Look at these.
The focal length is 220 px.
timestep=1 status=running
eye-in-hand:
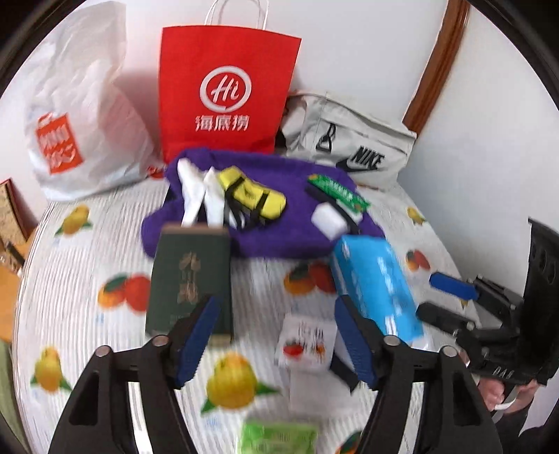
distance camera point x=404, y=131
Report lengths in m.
0.405 meters.

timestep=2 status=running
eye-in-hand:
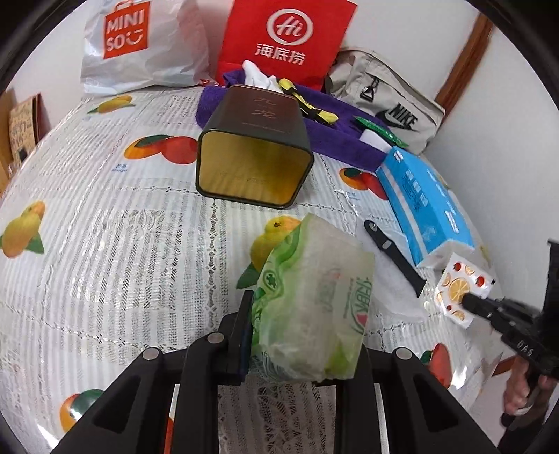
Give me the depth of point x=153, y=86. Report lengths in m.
0.262 meters.

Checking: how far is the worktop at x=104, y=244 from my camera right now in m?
0.115 meters.

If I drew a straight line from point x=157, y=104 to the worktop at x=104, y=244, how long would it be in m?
0.242 meters.

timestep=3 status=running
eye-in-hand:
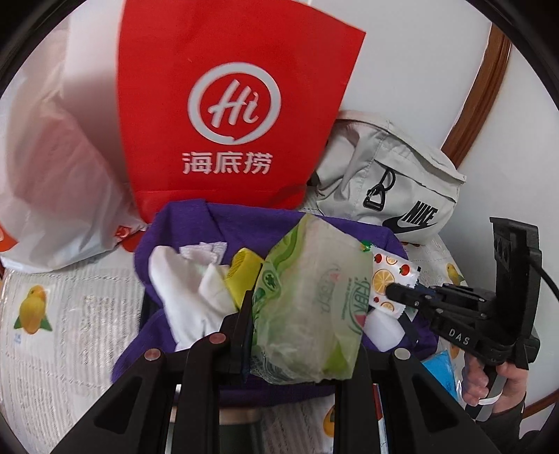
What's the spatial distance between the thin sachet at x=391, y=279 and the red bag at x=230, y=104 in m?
0.233 meters.

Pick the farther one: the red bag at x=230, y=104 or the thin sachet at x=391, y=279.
The thin sachet.

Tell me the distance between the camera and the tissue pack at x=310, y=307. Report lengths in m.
0.063 meters.

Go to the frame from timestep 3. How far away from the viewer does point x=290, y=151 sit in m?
0.224 meters.

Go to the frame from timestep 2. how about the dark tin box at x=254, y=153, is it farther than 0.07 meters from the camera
Yes.

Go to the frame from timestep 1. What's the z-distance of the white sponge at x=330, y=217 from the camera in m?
0.319 meters.

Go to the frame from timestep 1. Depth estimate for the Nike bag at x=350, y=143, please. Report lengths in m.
0.389 meters.

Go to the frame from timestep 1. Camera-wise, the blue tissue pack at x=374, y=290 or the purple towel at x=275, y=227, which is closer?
The blue tissue pack.

